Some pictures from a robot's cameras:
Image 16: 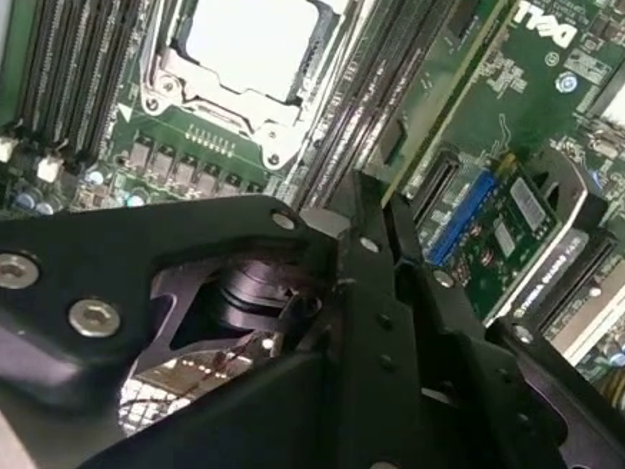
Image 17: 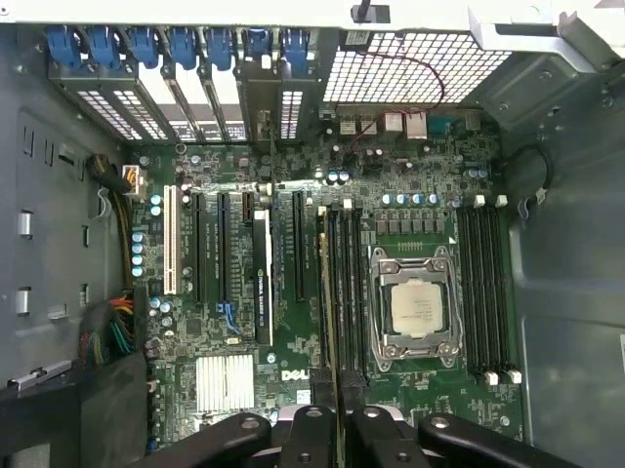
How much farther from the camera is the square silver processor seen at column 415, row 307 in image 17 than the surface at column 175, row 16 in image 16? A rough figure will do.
10 centimeters
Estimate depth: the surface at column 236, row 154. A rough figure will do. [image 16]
25 centimeters
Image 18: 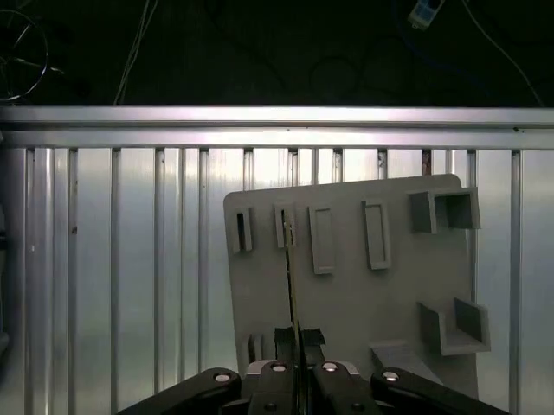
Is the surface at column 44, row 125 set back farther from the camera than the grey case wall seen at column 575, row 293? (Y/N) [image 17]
N
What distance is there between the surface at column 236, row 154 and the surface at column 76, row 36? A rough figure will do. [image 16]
8 centimeters
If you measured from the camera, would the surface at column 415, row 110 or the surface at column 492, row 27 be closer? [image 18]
The surface at column 415, row 110
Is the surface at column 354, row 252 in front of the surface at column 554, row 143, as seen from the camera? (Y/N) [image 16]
Y
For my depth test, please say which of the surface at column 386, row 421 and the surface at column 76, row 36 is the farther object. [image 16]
The surface at column 76, row 36
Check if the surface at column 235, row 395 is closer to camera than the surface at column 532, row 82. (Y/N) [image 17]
N
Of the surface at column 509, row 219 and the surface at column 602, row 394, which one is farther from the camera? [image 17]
The surface at column 509, row 219
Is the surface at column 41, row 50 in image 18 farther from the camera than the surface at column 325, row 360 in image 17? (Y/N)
Y
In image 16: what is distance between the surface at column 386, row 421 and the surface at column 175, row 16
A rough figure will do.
19 centimeters
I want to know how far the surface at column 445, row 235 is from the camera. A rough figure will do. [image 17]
34 centimeters
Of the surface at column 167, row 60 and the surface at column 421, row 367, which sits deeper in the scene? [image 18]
The surface at column 167, row 60
